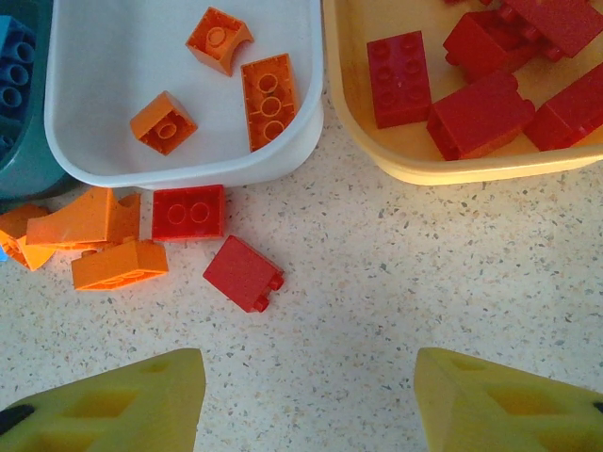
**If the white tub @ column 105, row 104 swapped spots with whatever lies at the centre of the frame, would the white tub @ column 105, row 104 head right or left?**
Right

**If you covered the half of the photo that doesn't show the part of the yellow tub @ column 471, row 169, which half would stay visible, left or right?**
Right

